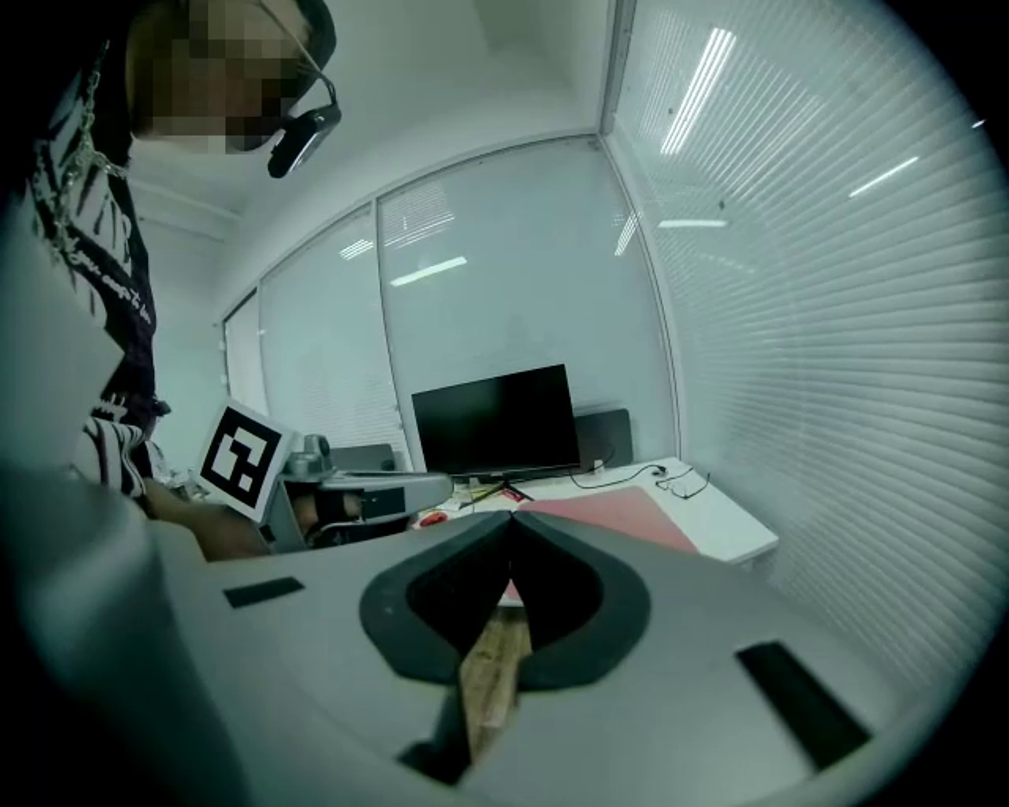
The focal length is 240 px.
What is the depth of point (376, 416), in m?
1.155
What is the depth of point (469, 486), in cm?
102.4
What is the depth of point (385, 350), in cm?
110.4
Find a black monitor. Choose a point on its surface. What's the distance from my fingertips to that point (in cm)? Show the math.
Where the fingertips would meet: pixel (493, 511), depth ≈ 10.7 cm
Black monitor: pixel (506, 424), depth ≈ 85.2 cm
Forward = object depth − fingertip depth = 85.2 − 10.7 = 74.5 cm
Right of the fingertips ≈ 0.2 cm
Down from the fingertips ≈ 3.8 cm
Distance = √(forward² + right² + down²) = √(74.5² + 0.2² + 3.8²) = 74.6 cm
